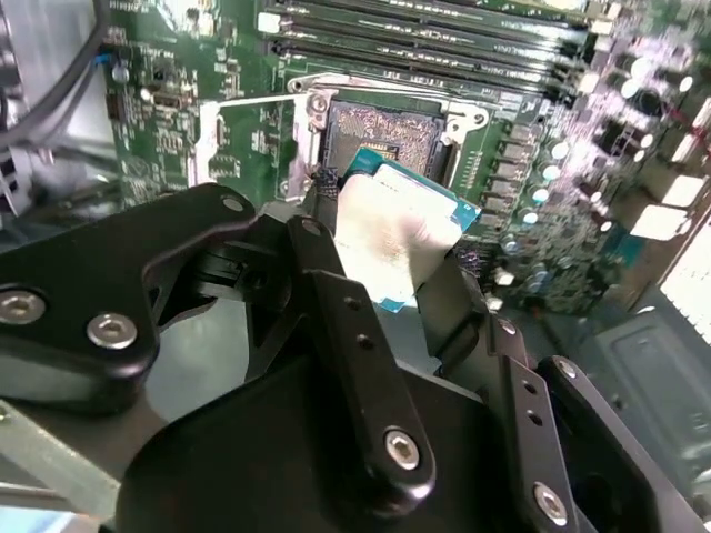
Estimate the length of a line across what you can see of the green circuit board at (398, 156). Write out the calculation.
True size ~ 29.2 cm
Edges: (119, 156), (656, 156)
Apparent size = 656 - 119 = 537 px
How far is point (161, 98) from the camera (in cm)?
21.1
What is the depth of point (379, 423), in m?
0.063
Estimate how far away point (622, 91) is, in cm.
21.1
